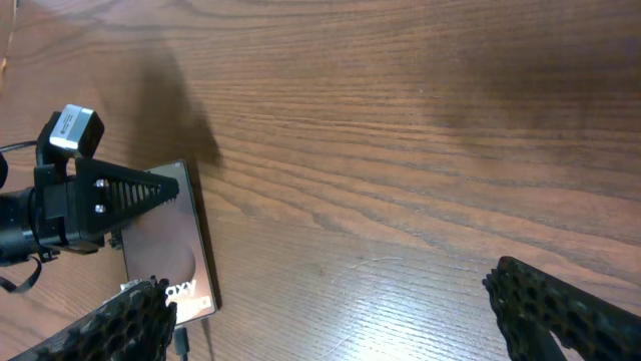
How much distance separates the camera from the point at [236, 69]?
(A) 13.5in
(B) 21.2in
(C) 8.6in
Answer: A
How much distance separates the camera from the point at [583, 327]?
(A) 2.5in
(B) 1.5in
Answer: A
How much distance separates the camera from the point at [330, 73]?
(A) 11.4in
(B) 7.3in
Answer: A
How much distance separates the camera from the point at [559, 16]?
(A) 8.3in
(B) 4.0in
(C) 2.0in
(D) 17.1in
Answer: A
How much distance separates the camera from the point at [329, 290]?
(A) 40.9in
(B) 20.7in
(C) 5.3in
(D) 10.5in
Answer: D
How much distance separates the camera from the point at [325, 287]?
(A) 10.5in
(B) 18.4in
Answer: A
